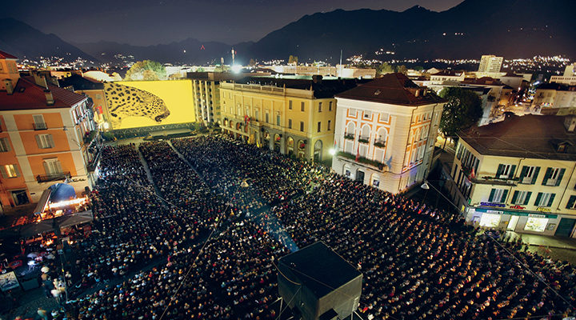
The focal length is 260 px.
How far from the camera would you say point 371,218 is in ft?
86.6

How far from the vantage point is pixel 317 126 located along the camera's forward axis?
43.5 meters

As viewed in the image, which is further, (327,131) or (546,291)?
(327,131)

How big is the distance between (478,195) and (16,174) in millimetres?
50366

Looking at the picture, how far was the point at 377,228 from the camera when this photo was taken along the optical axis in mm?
25328

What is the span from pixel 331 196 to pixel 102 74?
84.1m

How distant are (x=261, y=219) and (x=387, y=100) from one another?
2053 cm

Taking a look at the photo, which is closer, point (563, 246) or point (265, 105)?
point (563, 246)

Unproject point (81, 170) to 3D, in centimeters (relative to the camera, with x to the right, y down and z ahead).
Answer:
(-2485, 130, 3156)

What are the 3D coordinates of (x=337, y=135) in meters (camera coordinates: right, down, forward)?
(7.23, -3.59, 38.59)

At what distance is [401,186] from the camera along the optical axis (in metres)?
34.2

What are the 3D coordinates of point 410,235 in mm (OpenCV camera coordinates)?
(11236, 6963, 24188)

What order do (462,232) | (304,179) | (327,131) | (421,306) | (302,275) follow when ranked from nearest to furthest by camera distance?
(302,275), (421,306), (462,232), (304,179), (327,131)

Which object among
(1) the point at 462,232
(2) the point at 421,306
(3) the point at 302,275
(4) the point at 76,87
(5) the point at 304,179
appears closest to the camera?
(3) the point at 302,275

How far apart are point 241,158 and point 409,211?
2610cm

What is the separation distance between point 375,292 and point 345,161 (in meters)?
21.9

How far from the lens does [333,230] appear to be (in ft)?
80.8

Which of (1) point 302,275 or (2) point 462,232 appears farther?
(2) point 462,232

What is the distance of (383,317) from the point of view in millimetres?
16125

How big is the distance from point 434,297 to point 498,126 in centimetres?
2358

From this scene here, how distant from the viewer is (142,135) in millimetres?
63281

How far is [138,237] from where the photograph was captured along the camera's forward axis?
2308cm

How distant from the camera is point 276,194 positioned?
1233 inches
